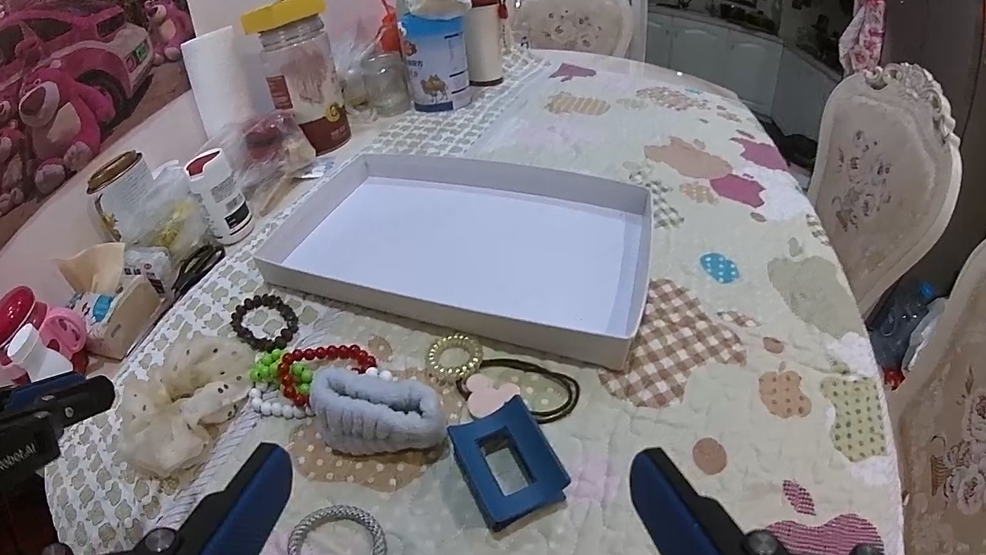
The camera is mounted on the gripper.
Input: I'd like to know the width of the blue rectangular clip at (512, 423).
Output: My estimate is 4.9 cm.
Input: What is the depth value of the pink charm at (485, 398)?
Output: Roughly 27.7 cm from the viewpoint.
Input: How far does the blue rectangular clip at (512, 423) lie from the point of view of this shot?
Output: Depth: 24.0 cm.
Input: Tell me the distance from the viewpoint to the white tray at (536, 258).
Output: Roughly 36.9 cm.
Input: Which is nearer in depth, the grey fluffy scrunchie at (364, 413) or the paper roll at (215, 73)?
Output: Closer: the grey fluffy scrunchie
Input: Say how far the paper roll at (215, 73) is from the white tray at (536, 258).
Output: About 49.8 cm.
